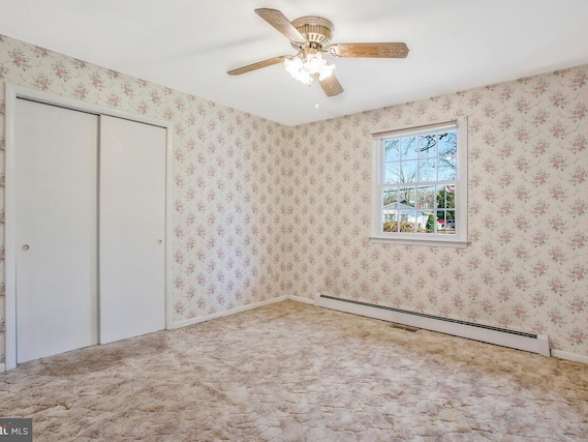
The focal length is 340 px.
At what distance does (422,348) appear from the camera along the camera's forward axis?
119 inches

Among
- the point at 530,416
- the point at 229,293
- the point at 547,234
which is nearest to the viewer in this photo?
the point at 530,416

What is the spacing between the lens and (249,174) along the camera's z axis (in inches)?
168

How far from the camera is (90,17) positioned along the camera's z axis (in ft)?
7.21

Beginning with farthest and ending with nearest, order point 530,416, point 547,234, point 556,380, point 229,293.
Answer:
point 229,293 → point 547,234 → point 556,380 → point 530,416

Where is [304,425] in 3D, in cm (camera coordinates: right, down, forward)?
(6, 112, 189)

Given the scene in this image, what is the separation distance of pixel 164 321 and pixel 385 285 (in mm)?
2393

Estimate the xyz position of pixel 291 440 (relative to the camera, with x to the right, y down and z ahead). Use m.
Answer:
(-0.01, 1.12, 1.76)

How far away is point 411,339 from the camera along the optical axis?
3239 millimetres

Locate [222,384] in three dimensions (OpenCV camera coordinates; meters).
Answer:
(-0.49, 1.11, 2.33)

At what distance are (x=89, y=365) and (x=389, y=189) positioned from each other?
131 inches

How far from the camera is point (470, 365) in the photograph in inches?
105

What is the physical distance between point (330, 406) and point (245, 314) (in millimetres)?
2093

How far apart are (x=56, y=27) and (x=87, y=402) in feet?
8.08

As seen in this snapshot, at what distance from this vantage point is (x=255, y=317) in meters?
3.91

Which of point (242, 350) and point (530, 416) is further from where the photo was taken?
point (242, 350)

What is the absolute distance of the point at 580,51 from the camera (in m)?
2.56

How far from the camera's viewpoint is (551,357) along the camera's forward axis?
284cm

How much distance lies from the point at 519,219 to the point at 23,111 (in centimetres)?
417

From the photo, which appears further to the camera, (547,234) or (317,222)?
(317,222)

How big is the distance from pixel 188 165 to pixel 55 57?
1.39 meters

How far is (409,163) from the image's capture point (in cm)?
386
